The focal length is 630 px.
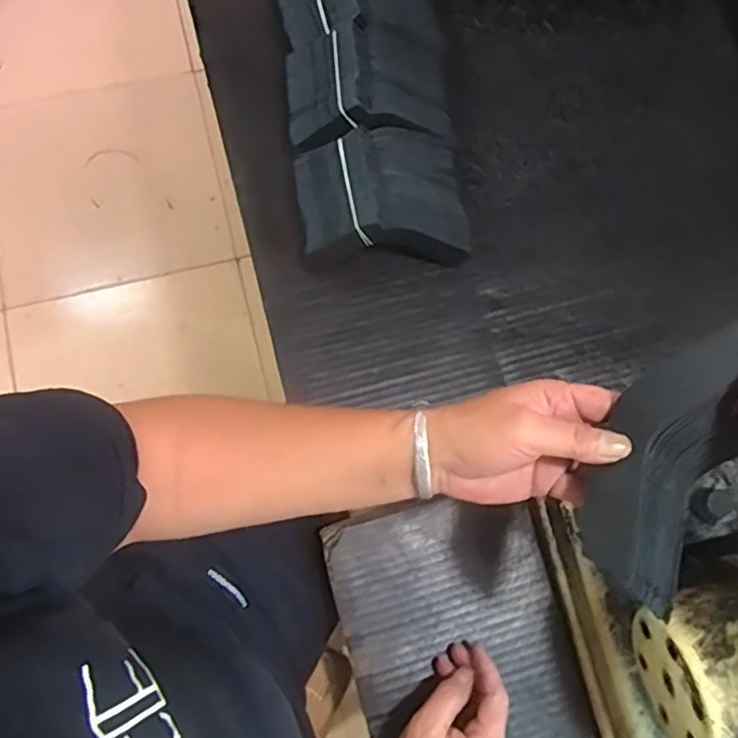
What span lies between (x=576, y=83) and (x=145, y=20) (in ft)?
4.012

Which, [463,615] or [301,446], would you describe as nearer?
[301,446]

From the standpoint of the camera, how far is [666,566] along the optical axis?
32.8cm

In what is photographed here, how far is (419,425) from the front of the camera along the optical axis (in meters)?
0.382

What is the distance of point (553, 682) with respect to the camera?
51.8cm

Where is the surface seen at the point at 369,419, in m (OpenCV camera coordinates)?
(0.000, 0.031, 0.381)

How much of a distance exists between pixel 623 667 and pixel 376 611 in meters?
0.193

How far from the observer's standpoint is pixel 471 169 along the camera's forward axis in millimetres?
621

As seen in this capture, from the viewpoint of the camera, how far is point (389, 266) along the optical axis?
0.609m

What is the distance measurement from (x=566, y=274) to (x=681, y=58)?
0.287 metres

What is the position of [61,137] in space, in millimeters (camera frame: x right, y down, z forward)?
(-681, -514, 1401)

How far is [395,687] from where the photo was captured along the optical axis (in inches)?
20.13

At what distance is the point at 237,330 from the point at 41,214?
50.2 cm

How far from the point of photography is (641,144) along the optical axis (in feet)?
2.116

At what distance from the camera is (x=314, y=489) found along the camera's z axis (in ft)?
1.265

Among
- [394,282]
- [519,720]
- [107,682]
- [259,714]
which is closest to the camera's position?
[107,682]

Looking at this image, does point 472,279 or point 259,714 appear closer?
point 259,714

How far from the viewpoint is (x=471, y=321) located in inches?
23.27

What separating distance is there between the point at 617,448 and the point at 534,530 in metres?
0.213

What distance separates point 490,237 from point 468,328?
98 mm

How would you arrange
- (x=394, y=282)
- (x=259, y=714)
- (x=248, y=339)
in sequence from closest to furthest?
(x=259, y=714), (x=394, y=282), (x=248, y=339)

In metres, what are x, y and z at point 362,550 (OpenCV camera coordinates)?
(-0.005, 0.154, 0.535)

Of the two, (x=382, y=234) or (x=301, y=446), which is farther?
(x=382, y=234)
